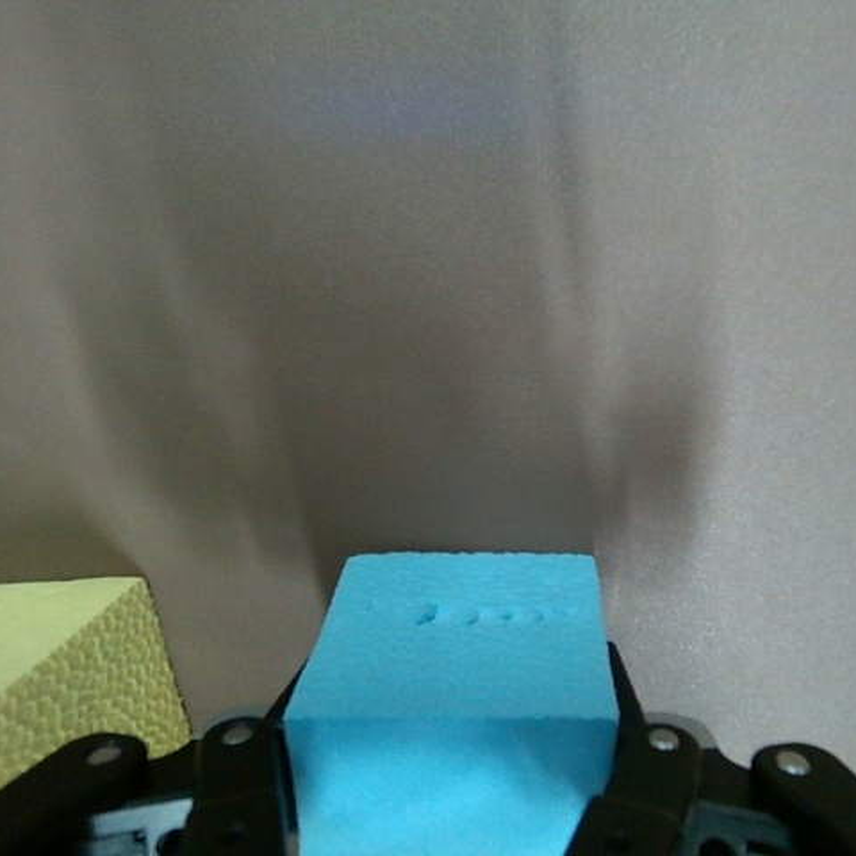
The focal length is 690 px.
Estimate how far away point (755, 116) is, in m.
0.136
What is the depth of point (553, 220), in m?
0.145
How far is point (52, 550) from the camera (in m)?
0.179
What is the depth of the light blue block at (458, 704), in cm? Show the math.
Physical span ≈ 5.5 cm
Endpoints: (289, 704), (616, 704)
Span in the image = 616 - 289 = 327 px
Depth = focal length × physical span / span in the image = 690 × 5.5 / 327 = 11.6 cm
